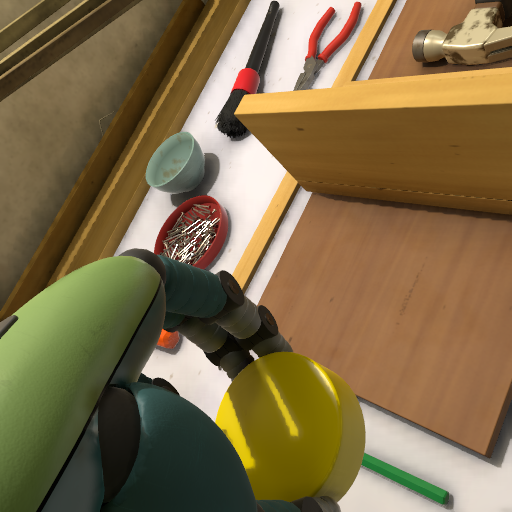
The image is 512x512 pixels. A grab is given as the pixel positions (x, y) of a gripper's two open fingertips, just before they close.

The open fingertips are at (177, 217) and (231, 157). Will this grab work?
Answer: No

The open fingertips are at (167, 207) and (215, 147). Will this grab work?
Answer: Yes

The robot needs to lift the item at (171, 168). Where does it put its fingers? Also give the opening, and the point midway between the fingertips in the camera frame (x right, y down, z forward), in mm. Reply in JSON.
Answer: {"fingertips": [[162, 203], [211, 143]], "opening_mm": 90, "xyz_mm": [-80, -96, 554]}

